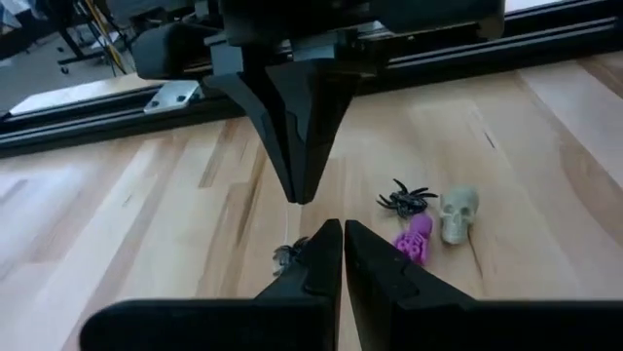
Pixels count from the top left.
how far away is the black spider located at x=405, y=201 from the camera in this shot
I need it in m. roughly 0.187m
How wide must the gripper open to fit around the pale skull located at x=459, y=201 in m? roughly 0.016m
Work out how long the pale skull located at x=459, y=201 is. I need it in m. roughly 0.029m
